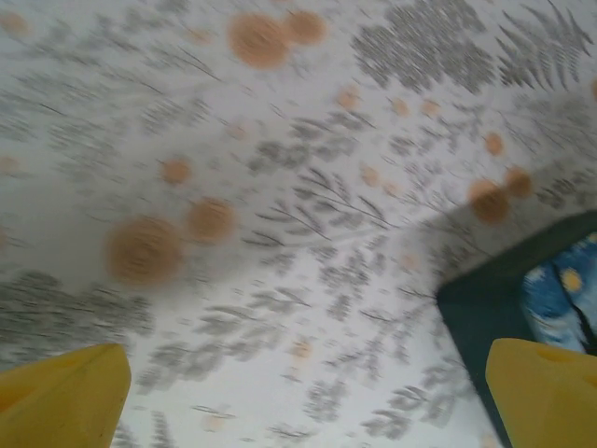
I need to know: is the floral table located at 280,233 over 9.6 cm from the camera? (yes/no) yes
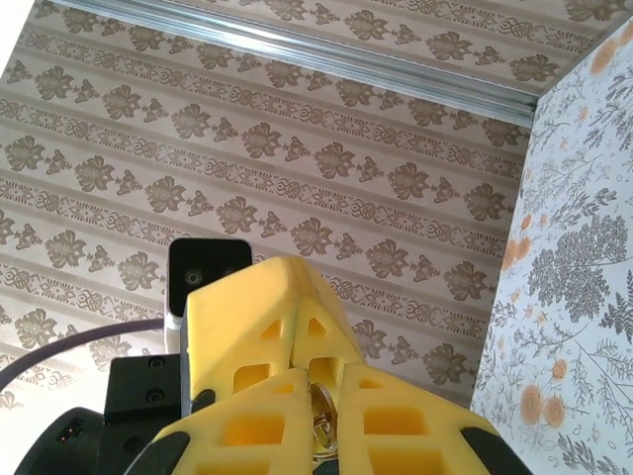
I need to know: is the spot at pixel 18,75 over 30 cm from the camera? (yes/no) yes
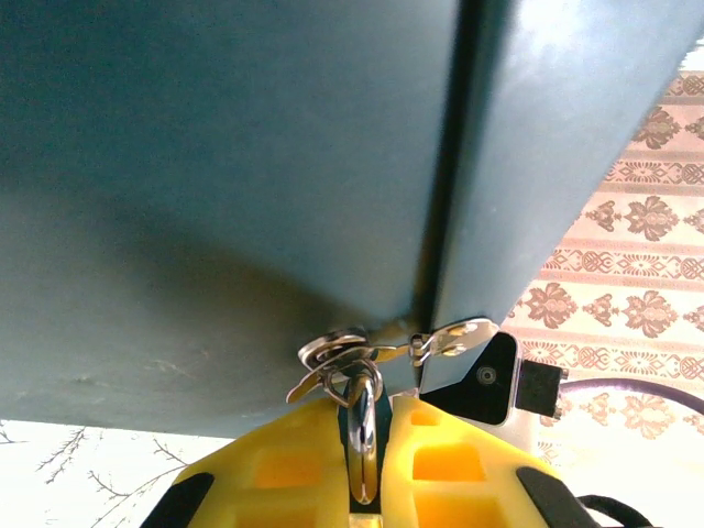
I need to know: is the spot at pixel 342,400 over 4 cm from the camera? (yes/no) yes
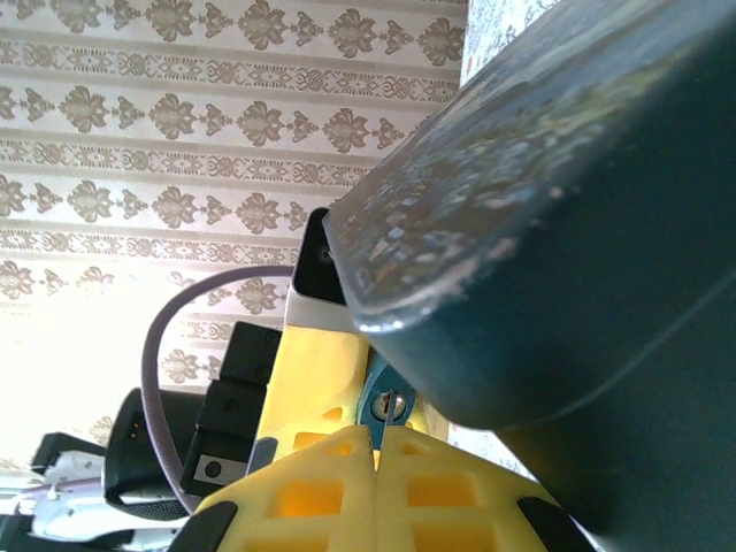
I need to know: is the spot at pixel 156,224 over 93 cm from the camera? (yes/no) no
